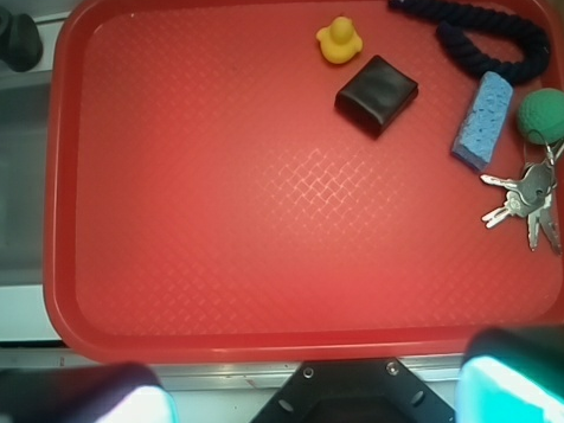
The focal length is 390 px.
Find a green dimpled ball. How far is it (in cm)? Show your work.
Pixel: (546, 115)
Edge pixels: (546, 89), (546, 141)
Size in pixels = 141 - 89 = 52 px
True size ≈ 3.8 cm
Distance from the camera = focal length · true size / size in pixels = 390 · 3.8 / 52 = 28.5 cm
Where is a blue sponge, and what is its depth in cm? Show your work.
Pixel: (475, 142)
Edge pixels: (466, 163), (503, 80)
Size in pixels = √((503 - 466)² + (163 - 80)²) = 91 px
True size ≈ 6.9 cm
Distance from the camera = focal length · true size / size in pixels = 390 · 6.9 / 91 = 29.6 cm
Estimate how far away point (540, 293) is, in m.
0.297
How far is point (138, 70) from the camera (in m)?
0.306
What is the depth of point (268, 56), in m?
0.309
